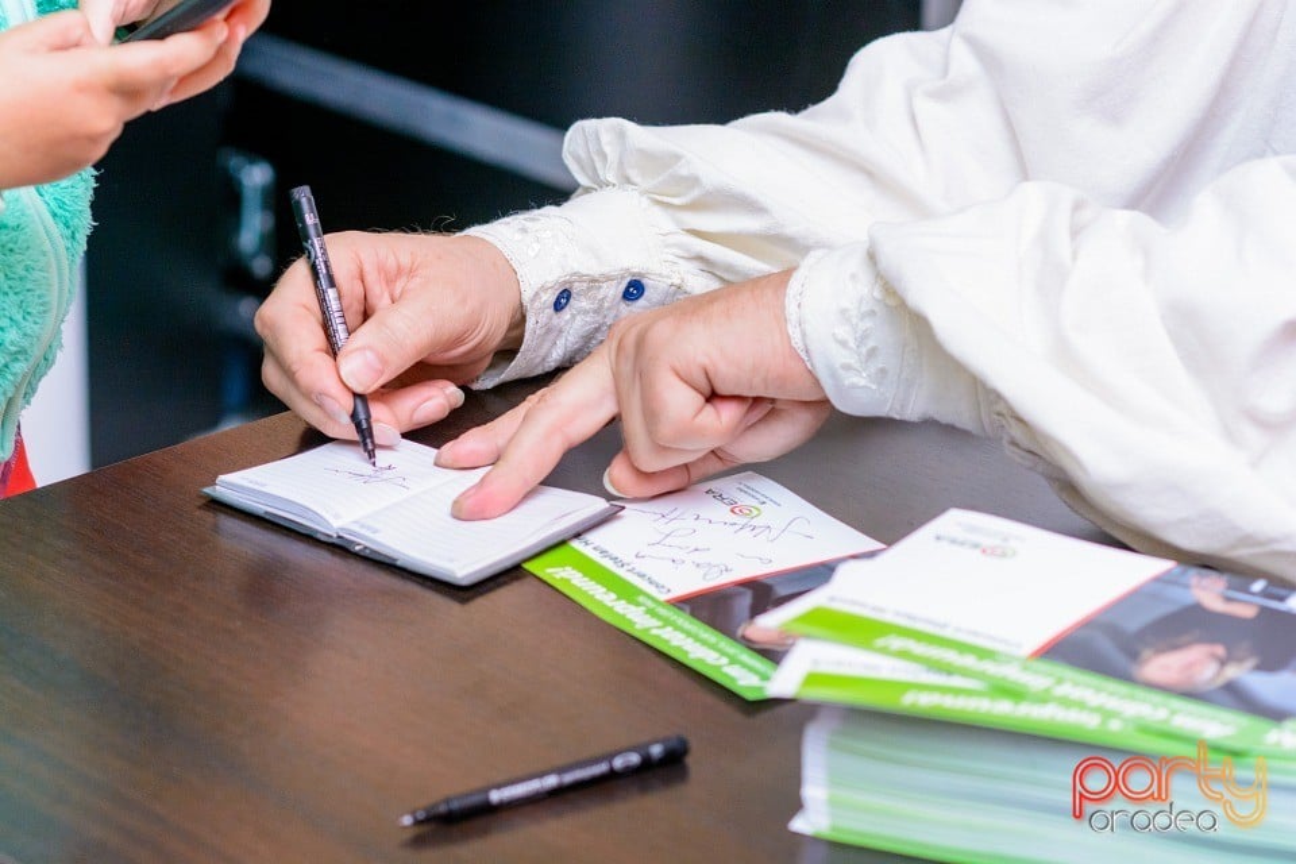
camera-to-spot at x=793, y=577 distance: 89.0 centimeters.
3D dist the green brochure at x=705, y=571 to the open notepad at x=402, y=510: 14.4 centimeters.
the black ballpoint pen at x=550, y=780 depth (from camera): 75.9 centimeters.
the open notepad distance from lens: 94.1 centimeters.
farther object (the spot at x=355, y=425 | the spot at x=509, y=708): The spot at x=355, y=425.
